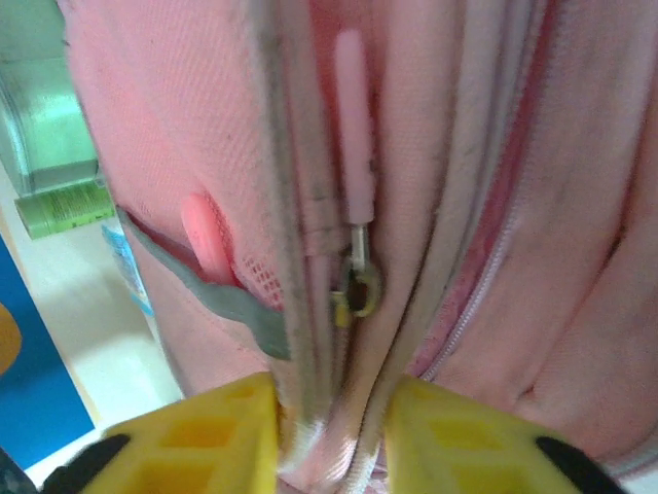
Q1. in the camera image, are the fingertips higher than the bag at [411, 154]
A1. No.

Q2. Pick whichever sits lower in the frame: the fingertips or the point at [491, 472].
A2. The point at [491, 472] is lower in the frame.

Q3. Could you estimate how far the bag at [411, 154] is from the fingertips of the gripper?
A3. Estimated at 0.059 m.

